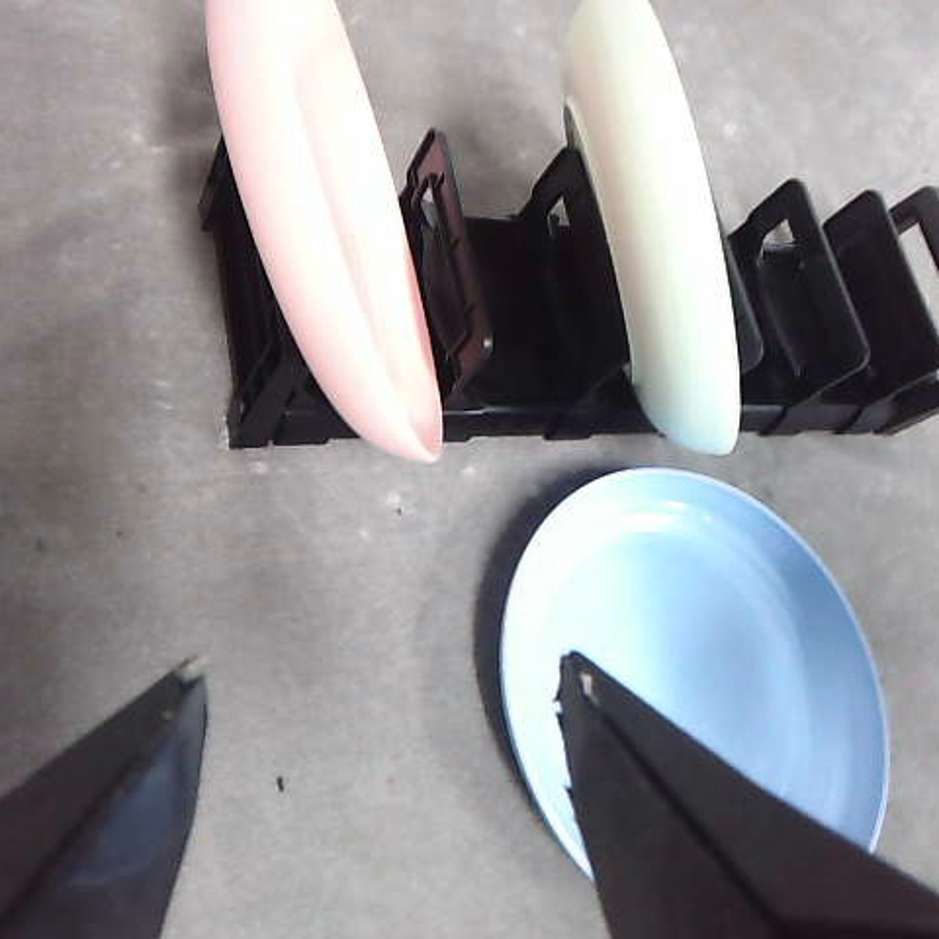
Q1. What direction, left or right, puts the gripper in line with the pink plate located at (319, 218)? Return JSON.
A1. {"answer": "left"}

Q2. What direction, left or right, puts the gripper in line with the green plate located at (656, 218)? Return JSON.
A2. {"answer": "right"}

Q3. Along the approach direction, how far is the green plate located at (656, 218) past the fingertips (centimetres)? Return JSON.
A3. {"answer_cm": 19.8}

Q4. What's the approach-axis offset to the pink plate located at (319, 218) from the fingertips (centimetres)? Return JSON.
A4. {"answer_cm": 14.5}

